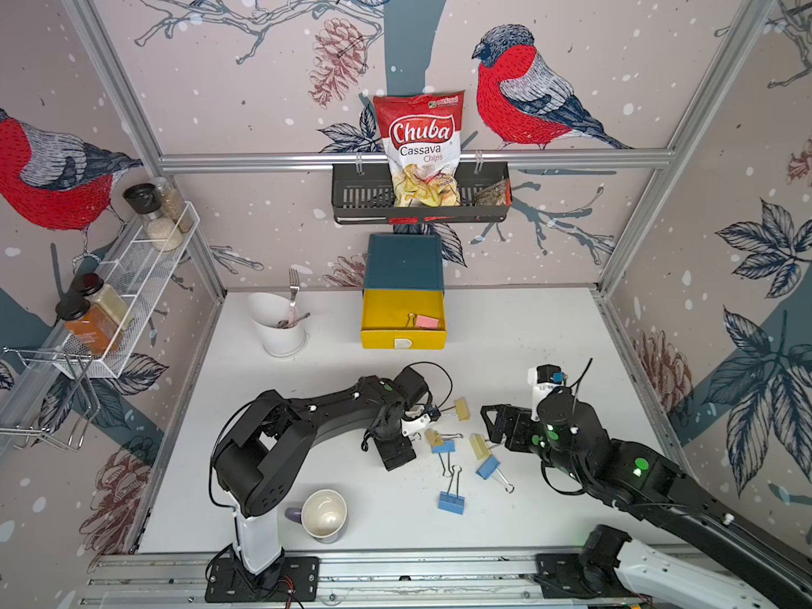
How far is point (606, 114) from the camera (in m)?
0.90
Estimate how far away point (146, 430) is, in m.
0.92
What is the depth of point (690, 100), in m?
0.86
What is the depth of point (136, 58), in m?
0.79
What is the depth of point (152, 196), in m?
0.79
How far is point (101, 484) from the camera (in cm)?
78.9
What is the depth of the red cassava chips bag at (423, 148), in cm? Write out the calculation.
True span ≈ 16.0 cm
Opposite edges: (385, 148), (461, 148)
Span in the image = 461 − 385 = 76 px
Focal length ≈ 400 px
Distance from the camera = focal length × true span / span in the image = 400 × 16.0 / 76 = 84.2 cm
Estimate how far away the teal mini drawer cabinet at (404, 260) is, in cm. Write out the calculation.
True span ≈ 19.3 cm
Opposite edges: (364, 260), (443, 260)
Span in the image = 443 − 364 = 79 px
Distance from the camera = focal length × true span / span in the image = 400 × 19.3 / 79 = 97.7 cm
